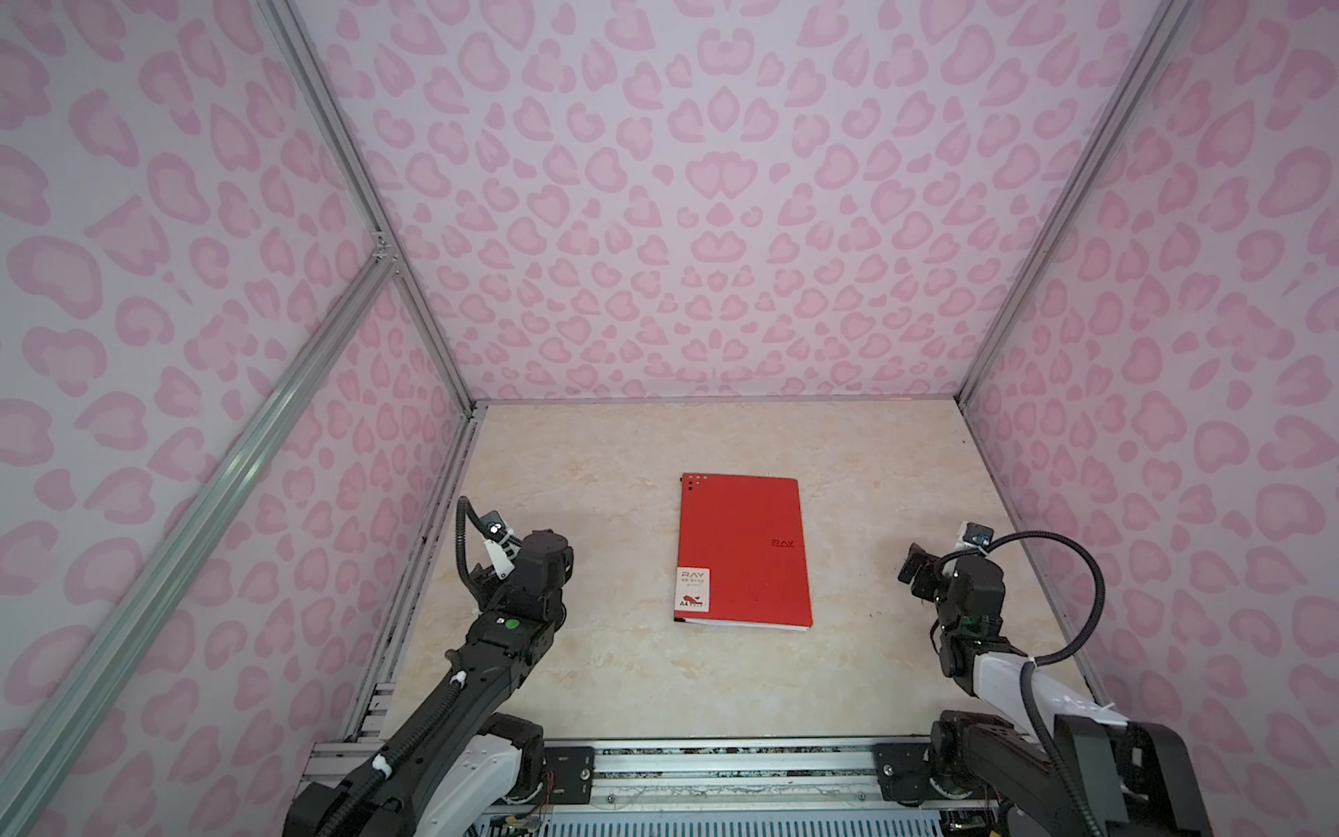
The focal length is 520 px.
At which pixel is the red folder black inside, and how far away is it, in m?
(742, 558), 0.963 m
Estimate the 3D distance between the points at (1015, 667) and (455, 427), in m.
1.176
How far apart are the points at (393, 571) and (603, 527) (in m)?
0.407
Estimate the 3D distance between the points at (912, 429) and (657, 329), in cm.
61.6
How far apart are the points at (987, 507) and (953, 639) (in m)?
0.463
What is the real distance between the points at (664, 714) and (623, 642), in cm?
13.2
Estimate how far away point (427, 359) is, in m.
1.113
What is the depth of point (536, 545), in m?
0.654
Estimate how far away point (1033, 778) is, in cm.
51.5
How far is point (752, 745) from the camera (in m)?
0.781
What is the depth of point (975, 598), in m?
0.667
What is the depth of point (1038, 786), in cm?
50.4
